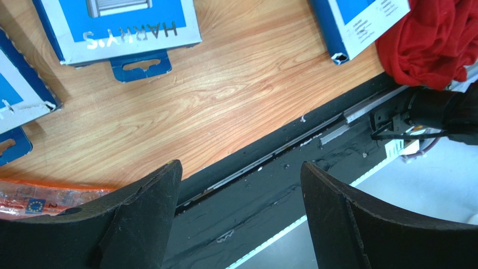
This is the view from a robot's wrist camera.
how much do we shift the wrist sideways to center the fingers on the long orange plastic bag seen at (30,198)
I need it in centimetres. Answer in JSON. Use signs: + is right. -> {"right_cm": -18.6}
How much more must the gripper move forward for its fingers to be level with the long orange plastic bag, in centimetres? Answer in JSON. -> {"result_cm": 1.1}
